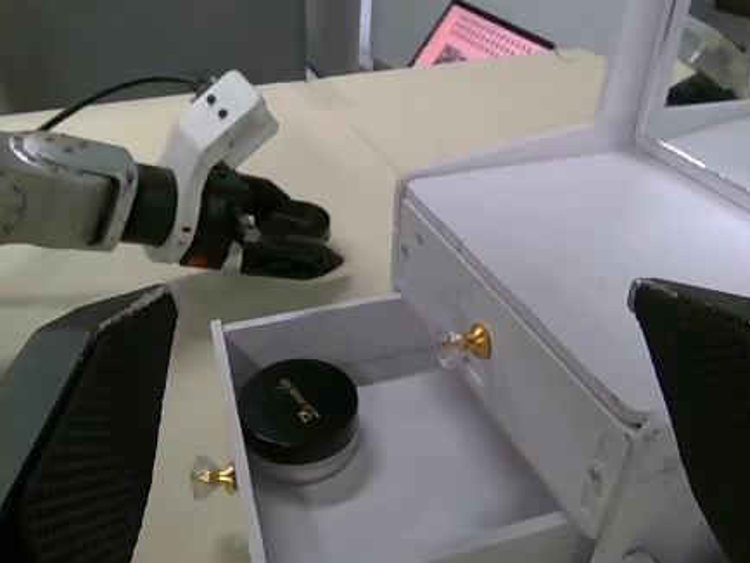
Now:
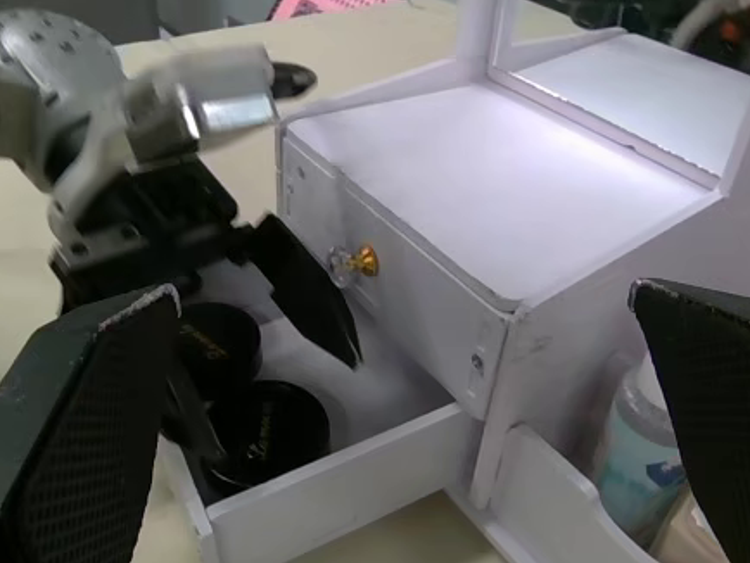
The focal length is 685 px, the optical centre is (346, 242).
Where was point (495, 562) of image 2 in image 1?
out of view
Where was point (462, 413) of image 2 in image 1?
[570, 525]
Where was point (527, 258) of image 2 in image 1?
hidden
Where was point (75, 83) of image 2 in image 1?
moved
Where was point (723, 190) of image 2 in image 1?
out of view
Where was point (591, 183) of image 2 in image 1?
[748, 278]
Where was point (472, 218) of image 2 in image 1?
[601, 308]
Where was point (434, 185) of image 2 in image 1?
[561, 265]
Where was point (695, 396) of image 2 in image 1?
on the gripper
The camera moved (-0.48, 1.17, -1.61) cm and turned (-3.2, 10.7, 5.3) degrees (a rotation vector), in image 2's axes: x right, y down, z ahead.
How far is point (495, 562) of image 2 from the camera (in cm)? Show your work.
Same point in image 1: out of view, so can't triangulate
Depth by eye ≈ 27.3 cm
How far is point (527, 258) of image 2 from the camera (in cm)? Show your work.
Same point in image 1: hidden, so can't triangulate
Depth by eye ≈ 23.6 cm
